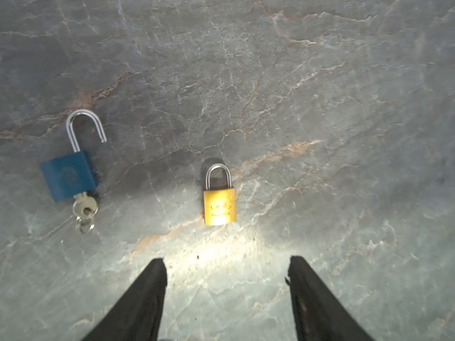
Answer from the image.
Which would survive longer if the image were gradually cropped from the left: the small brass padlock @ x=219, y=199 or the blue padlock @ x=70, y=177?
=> the small brass padlock
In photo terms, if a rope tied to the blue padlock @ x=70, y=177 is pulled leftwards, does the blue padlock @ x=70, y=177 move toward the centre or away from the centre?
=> away from the centre
